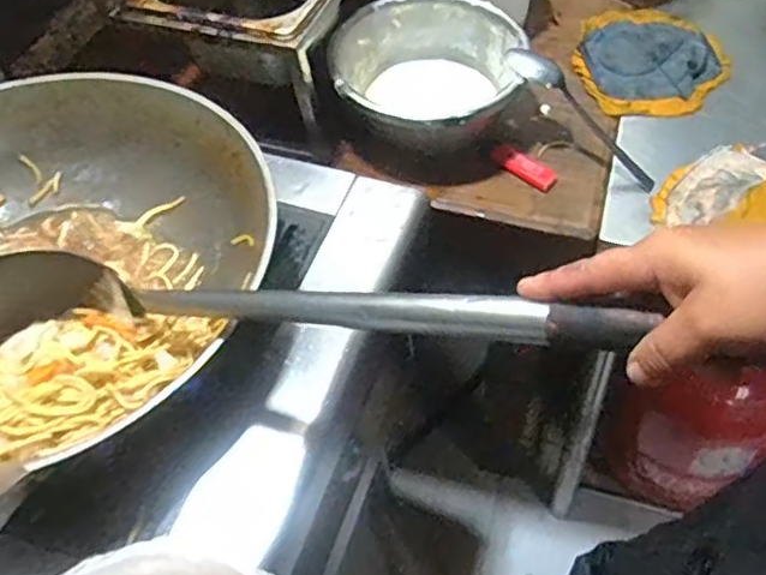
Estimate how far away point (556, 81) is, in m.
0.671
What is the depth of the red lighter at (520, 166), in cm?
69.8
